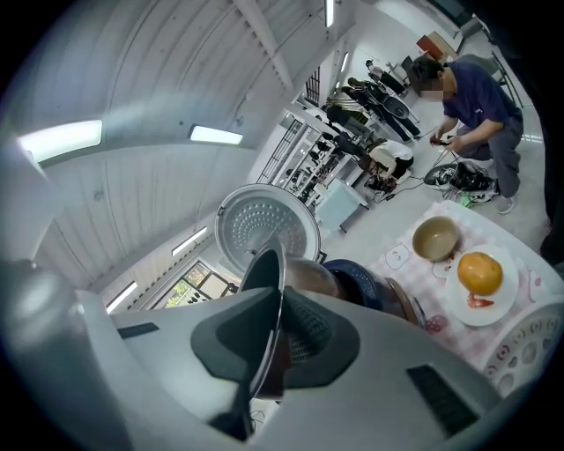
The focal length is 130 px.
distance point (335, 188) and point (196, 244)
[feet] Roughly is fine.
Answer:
about 16 ft
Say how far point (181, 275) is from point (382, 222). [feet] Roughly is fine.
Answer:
about 18 ft
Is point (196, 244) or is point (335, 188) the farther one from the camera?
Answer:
point (196, 244)
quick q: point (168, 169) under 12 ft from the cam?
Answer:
yes
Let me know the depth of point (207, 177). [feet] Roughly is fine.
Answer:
about 9 ft
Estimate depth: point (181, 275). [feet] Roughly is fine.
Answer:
about 12 ft
